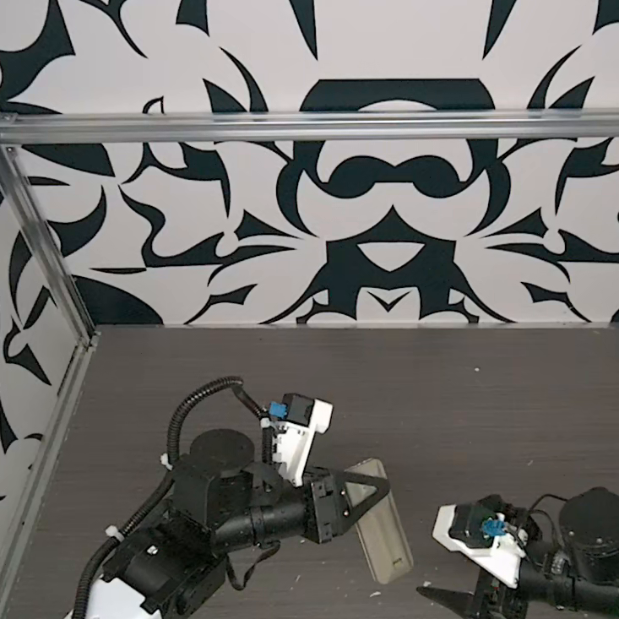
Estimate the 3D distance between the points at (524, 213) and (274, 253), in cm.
43.9
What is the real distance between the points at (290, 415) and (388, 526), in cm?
16.4
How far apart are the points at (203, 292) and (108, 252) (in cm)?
17.6
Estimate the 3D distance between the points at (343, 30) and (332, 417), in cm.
55.2
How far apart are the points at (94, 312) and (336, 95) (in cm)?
64.7
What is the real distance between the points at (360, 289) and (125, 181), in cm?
44.0
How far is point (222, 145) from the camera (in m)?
0.988
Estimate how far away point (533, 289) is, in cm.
122.7
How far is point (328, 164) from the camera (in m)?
1.012
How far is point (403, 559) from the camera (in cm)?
69.6
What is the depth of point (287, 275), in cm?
117.5
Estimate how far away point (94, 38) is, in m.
0.863
